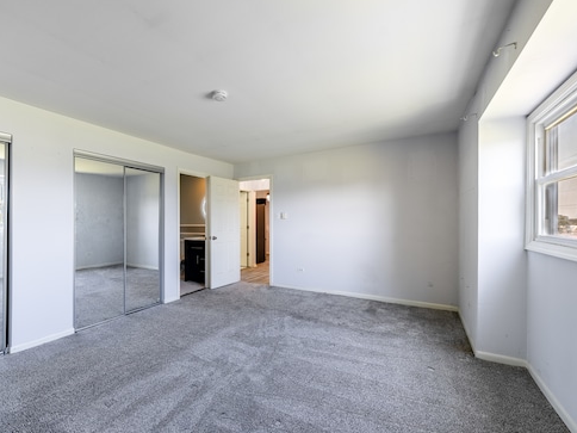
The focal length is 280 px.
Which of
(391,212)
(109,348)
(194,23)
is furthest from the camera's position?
(391,212)

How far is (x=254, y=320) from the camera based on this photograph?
3.58 meters

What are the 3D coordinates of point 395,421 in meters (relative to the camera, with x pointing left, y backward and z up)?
(-0.67, -1.88, -1.33)

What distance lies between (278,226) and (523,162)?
3562 mm

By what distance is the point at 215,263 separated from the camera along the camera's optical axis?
519cm

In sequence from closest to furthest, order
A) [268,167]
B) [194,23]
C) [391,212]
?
[194,23] → [391,212] → [268,167]

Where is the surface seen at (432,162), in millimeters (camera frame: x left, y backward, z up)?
(-2041, -4356, 775)

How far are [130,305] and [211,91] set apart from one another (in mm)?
3140

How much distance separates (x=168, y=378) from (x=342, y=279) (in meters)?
3.30

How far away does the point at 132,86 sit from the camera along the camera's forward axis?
2.35 m

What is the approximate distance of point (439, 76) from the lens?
257cm

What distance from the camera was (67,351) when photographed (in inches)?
98.6

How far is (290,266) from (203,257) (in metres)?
1.86

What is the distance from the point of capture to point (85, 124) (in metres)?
3.09

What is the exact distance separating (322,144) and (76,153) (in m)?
3.47

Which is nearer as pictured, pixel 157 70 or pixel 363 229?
pixel 157 70

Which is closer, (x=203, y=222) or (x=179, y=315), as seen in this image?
(x=179, y=315)

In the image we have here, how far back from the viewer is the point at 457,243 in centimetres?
424

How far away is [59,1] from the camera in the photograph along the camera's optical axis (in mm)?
1389

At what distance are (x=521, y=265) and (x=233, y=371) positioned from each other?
8.75ft

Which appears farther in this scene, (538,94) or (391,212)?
(391,212)

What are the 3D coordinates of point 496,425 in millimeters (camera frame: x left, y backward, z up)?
(-1282, -1906, -1314)

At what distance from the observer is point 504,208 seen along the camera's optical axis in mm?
2732
